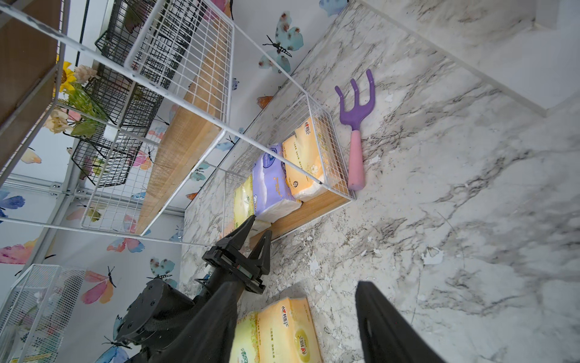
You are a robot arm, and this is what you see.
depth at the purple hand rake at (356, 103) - 15.6 inches.
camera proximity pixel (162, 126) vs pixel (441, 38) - Pixel (441, 38).
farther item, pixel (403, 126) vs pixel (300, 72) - Pixel (300, 72).
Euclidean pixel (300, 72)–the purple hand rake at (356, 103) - 9.9 inches.
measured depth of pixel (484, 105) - 10.1 inches.
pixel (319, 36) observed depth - 22.5 inches.
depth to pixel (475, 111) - 10.3 inches.
